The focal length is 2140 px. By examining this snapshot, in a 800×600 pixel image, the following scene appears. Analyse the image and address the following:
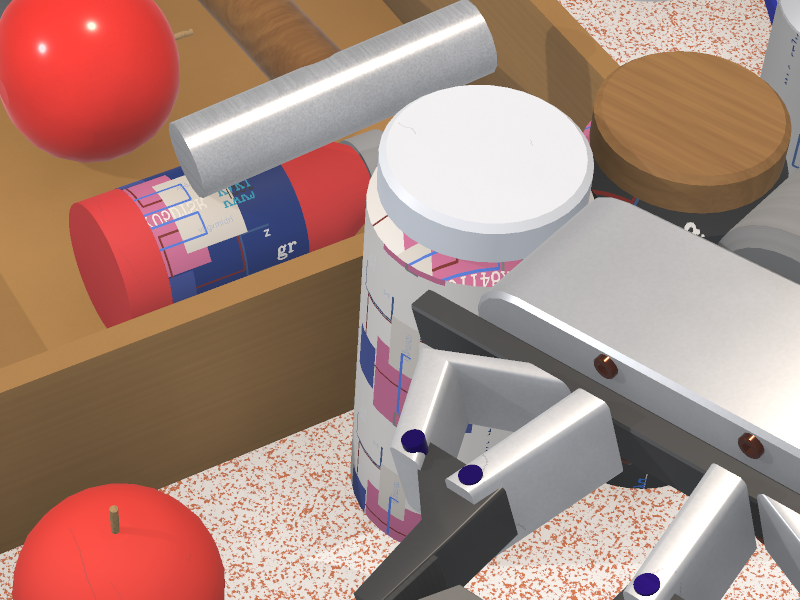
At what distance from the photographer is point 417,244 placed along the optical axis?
0.590m

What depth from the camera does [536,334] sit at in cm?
40.6

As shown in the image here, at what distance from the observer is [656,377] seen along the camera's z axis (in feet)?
1.254

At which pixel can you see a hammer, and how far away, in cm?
[320,85], 70.2 cm

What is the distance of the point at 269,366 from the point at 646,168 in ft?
0.486

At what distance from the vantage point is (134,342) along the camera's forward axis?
0.639 m

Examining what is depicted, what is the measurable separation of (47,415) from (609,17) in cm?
33.6

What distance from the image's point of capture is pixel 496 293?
40.9cm

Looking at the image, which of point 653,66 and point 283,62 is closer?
point 653,66

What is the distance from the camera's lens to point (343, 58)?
0.709 m

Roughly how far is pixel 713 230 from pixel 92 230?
0.216 m

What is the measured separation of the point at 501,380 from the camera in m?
0.403

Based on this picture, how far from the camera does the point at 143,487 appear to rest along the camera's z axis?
2.084 feet

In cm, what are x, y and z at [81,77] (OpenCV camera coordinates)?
(-11.1, -7.7, 74.4)

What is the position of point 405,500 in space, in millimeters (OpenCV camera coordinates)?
(2, 62, 663)

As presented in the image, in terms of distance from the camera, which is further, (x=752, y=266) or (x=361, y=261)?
(x=361, y=261)

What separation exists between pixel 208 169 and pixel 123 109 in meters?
0.075

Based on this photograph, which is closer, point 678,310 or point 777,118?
point 678,310
